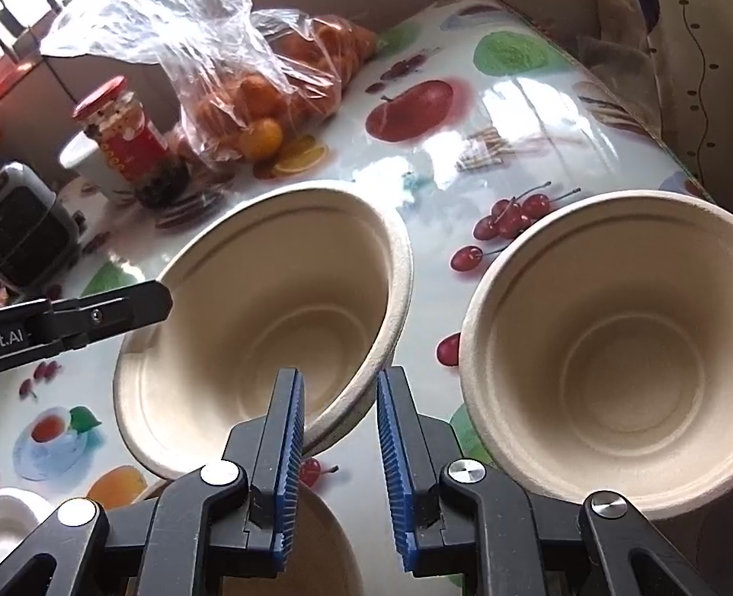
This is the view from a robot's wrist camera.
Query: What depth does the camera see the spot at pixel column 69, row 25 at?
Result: about 0.370 meters
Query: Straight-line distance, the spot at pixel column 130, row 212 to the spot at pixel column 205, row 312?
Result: about 0.346 meters
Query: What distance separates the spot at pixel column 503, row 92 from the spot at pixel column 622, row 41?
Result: about 0.360 meters
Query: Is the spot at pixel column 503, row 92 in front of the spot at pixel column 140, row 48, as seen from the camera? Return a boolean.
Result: true
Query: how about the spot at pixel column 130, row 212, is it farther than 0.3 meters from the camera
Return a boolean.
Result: true
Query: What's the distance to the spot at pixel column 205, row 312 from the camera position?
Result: about 0.203 meters
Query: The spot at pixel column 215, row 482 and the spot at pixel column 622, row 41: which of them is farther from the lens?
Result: the spot at pixel column 622, row 41
